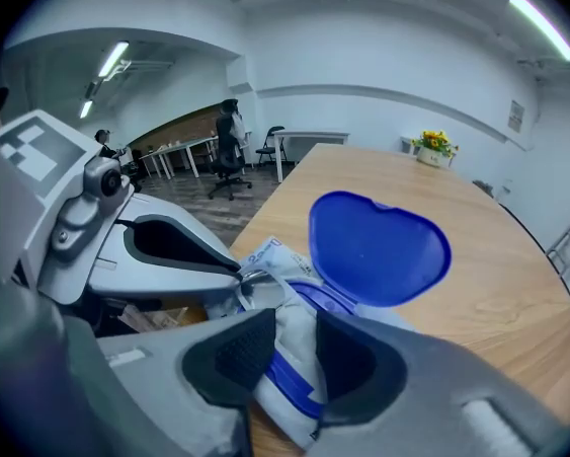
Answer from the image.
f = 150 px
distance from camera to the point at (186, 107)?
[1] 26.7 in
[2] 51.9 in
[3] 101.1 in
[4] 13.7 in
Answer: 3
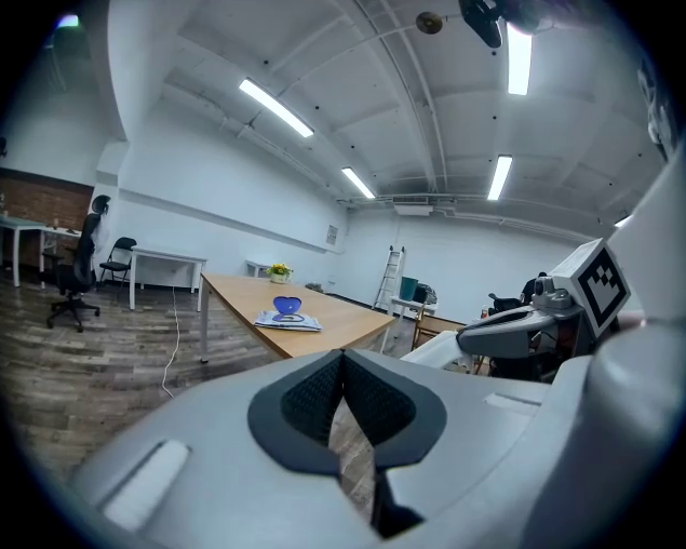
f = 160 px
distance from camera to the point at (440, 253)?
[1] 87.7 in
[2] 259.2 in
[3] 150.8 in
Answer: 3
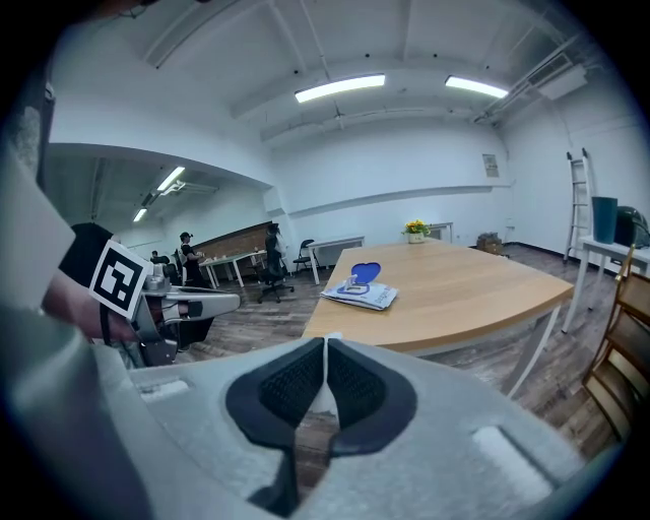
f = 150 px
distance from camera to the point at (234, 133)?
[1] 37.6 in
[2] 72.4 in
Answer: 2
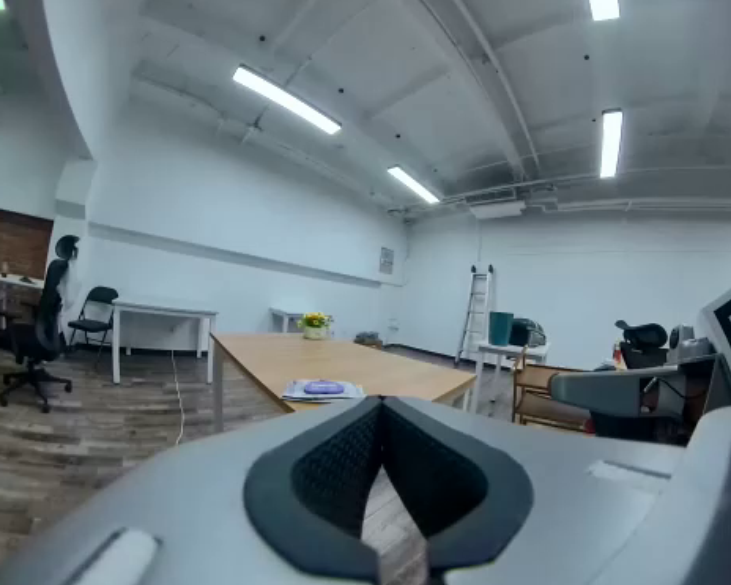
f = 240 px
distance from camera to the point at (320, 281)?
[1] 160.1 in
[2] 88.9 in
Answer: 1
